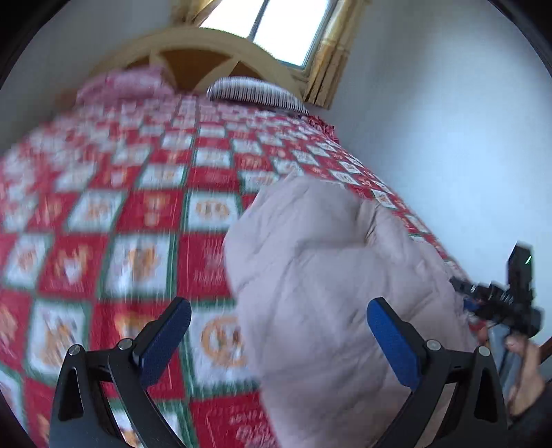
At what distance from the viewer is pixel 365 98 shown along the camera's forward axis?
150.8 centimetres

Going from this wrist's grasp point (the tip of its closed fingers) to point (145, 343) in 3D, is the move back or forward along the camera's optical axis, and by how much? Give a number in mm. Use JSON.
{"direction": "back", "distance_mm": 68}

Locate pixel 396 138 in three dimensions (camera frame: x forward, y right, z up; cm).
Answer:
(134.0, 92.1, 76.9)

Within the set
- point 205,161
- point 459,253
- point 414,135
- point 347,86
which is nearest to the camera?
point 205,161

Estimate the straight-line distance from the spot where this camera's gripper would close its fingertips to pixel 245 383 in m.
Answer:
0.084

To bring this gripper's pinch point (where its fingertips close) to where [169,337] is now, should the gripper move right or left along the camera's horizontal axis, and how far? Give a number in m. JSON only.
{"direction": "left", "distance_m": 0.047}

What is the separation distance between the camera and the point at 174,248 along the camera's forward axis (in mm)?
212

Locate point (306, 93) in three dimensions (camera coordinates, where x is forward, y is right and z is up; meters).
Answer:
(1.326, 0.220, 1.072)

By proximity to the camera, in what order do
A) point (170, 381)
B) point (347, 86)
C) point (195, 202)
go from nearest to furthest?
1. point (170, 381)
2. point (195, 202)
3. point (347, 86)

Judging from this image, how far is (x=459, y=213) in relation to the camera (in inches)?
36.51

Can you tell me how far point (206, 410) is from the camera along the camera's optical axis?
0.363 ft

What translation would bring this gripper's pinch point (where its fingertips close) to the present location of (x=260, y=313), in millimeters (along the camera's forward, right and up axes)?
(28, -13, -25)

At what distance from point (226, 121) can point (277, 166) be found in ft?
1.270

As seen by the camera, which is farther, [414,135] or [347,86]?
[347,86]

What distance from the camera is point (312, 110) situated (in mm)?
1482

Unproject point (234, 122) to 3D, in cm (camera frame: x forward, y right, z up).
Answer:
(67.5, -15.4, 41.2)

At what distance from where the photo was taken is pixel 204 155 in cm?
39.3

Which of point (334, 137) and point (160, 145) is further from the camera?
point (334, 137)

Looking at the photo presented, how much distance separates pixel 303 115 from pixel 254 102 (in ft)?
1.238

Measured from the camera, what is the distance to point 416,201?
4.081 ft

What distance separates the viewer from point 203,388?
12.4 centimetres

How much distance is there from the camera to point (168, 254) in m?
0.204

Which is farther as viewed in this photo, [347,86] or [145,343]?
[347,86]

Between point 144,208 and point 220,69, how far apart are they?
1.382 m

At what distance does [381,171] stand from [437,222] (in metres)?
0.649

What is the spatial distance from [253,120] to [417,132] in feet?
3.900

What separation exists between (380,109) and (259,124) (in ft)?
4.431
